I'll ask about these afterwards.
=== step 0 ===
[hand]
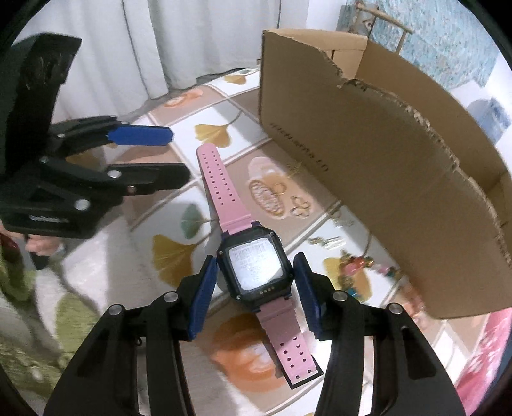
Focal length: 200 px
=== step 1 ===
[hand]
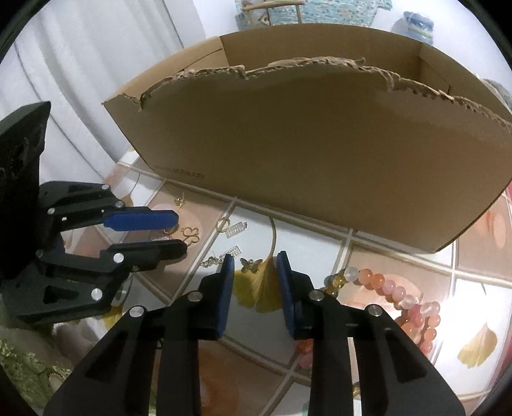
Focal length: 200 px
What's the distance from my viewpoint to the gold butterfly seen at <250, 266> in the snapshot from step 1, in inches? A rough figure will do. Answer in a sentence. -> The estimated depth of the gold butterfly seen at <250, 266> in the snapshot from step 1 from the camera is 5 in.
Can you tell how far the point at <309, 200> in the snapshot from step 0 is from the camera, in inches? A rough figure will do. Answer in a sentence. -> The point at <309, 200> in the snapshot from step 0 is at a depth of 6 in.
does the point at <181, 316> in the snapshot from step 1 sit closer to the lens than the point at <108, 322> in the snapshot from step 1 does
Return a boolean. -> True
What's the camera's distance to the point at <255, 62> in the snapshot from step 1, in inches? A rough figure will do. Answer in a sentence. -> The camera sees the point at <255, 62> in the snapshot from step 1 at a depth of 9 in.
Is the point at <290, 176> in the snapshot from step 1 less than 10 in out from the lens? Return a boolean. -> True
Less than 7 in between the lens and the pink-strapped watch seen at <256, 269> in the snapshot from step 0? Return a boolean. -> True
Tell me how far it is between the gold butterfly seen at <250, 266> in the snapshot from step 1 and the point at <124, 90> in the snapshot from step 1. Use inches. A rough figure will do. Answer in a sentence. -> The straight-line distance between the gold butterfly seen at <250, 266> in the snapshot from step 1 and the point at <124, 90> in the snapshot from step 1 is 8 in.
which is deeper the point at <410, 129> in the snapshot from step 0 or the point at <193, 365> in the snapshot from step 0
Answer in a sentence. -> Between the point at <410, 129> in the snapshot from step 0 and the point at <193, 365> in the snapshot from step 0, the one lying at greater depth is the point at <193, 365> in the snapshot from step 0.
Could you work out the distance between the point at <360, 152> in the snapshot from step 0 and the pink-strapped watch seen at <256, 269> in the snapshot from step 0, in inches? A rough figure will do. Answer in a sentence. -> In the real scene, the point at <360, 152> in the snapshot from step 0 and the pink-strapped watch seen at <256, 269> in the snapshot from step 0 are separated by 4 in, point to point.
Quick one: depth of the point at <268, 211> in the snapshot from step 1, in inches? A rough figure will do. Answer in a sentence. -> The distance between the camera and the point at <268, 211> in the snapshot from step 1 comes out to 6 in.
